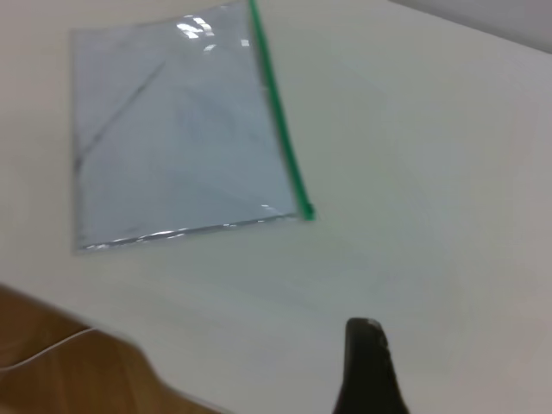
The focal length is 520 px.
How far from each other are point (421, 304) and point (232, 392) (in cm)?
19.3

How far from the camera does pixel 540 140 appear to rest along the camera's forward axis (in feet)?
2.03

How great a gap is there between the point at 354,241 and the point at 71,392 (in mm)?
977

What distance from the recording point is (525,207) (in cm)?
56.6

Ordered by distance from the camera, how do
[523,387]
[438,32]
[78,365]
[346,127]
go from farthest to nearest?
[78,365]
[438,32]
[346,127]
[523,387]

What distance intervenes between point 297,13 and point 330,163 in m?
0.25

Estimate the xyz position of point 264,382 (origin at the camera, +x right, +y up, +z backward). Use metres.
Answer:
(-0.006, -0.146, -0.450)

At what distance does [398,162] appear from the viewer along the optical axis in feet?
1.92

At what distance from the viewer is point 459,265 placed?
0.52 metres

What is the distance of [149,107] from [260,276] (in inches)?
9.59

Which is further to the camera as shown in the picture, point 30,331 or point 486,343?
point 30,331

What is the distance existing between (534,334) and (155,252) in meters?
0.36

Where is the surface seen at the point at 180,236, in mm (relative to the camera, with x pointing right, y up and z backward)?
(-90, -25, -518)

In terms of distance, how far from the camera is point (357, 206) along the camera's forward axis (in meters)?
0.55

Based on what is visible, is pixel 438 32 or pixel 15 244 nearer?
pixel 15 244

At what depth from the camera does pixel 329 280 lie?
1.652 feet

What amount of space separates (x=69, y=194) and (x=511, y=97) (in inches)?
20.86

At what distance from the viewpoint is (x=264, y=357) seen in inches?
18.16

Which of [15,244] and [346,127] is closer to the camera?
[15,244]

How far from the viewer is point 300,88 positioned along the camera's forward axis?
0.64 m

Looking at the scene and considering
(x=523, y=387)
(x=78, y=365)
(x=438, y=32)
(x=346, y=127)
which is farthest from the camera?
(x=78, y=365)

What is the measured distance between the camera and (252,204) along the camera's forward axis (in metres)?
0.54

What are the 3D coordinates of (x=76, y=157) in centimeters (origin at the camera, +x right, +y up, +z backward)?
(-20.6, 5.7, -55.9)
